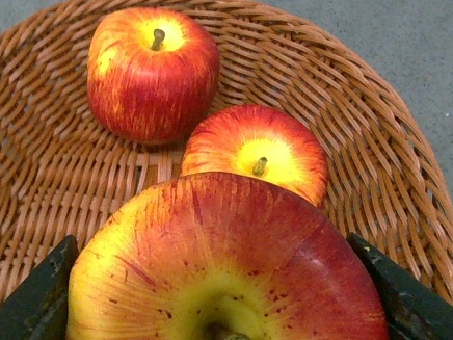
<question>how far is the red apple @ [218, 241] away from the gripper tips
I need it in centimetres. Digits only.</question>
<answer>2.6</answer>
